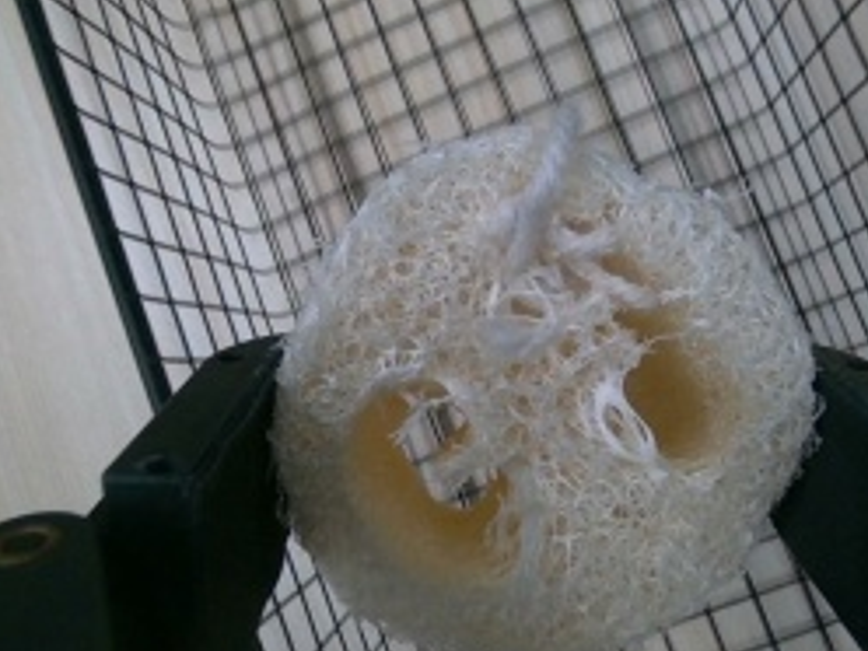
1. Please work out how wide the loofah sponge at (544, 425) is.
50mm.
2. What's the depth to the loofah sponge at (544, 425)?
72mm.
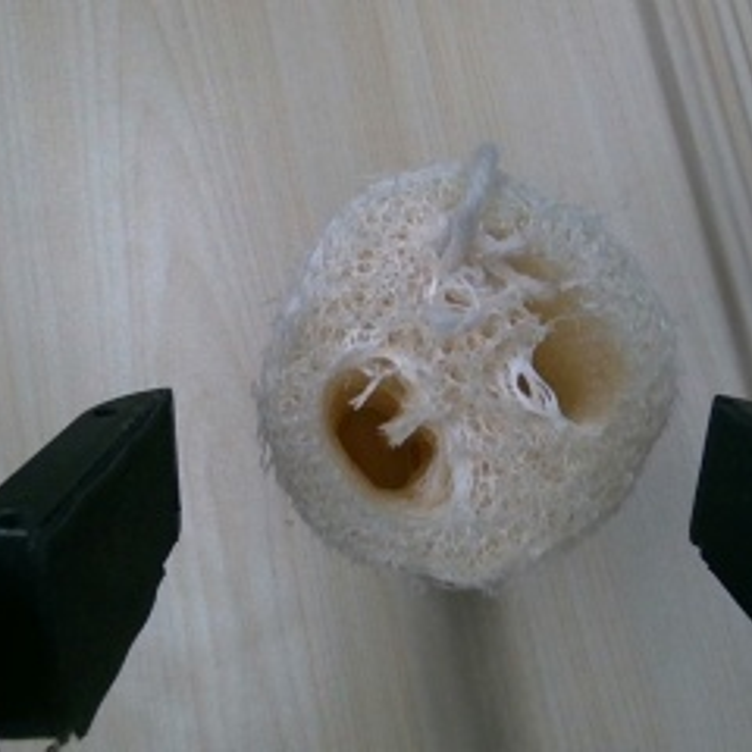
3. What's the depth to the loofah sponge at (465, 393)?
95mm.
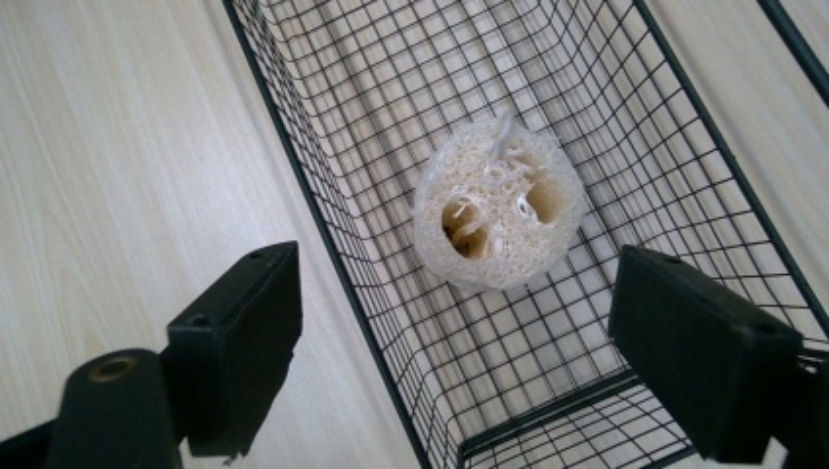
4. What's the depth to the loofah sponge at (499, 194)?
154mm.
